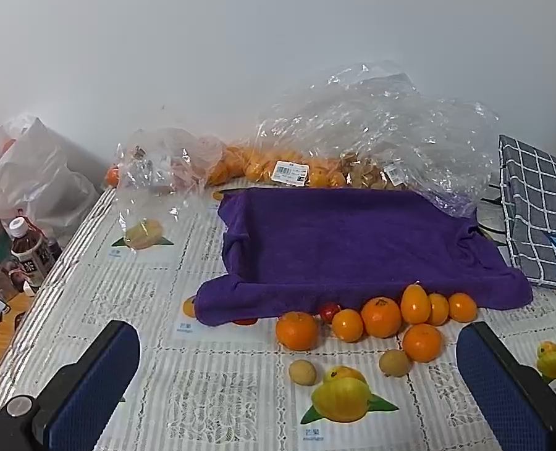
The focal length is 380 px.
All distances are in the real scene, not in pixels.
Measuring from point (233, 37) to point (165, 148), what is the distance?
22.8cm

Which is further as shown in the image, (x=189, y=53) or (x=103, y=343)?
(x=189, y=53)

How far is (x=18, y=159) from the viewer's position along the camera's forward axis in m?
0.529

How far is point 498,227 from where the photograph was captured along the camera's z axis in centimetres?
53.9

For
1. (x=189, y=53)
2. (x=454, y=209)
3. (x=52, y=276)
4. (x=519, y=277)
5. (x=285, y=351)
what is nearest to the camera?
(x=285, y=351)

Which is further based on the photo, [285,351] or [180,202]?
[180,202]

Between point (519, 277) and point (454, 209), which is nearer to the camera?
point (519, 277)

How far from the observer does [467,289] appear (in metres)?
0.392

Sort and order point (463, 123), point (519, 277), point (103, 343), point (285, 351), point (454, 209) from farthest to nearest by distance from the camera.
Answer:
point (454, 209) > point (463, 123) > point (519, 277) > point (285, 351) > point (103, 343)

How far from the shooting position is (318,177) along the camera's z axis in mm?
612

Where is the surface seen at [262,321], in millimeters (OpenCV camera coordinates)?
(-17, 102, 396)

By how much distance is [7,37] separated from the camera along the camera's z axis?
0.561 m

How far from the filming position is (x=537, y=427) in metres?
0.059

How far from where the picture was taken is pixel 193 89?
2.135ft

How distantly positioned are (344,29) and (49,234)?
2.128 feet

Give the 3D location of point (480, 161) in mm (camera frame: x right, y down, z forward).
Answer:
(310, -97, 520)

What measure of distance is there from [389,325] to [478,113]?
336 mm

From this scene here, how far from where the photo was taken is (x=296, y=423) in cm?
29.5

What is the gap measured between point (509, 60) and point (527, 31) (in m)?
0.076

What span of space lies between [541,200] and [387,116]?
1.005 ft

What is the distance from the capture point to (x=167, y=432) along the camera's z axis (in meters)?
0.284

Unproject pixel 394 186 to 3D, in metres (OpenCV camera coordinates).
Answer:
(0.190, -0.063, 0.600)

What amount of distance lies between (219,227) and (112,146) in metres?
0.356
